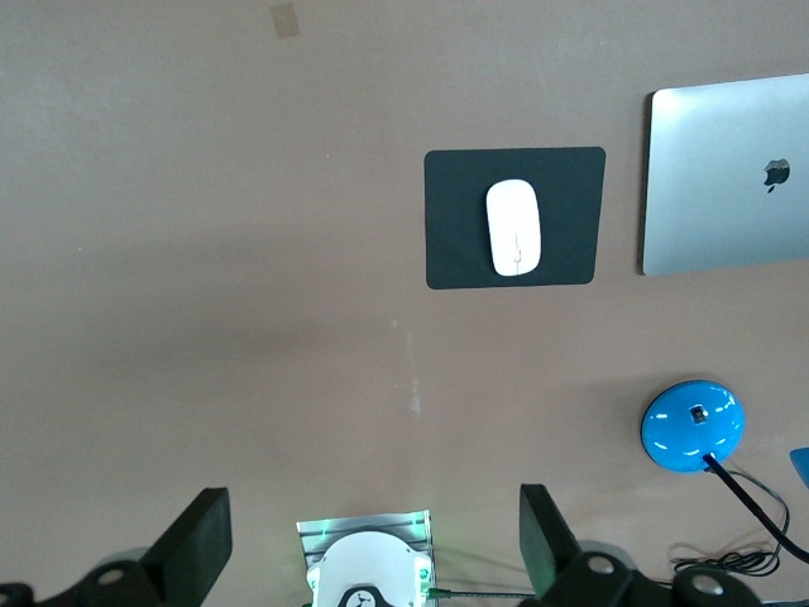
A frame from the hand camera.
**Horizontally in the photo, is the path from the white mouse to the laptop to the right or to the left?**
Right

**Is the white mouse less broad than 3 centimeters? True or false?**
False

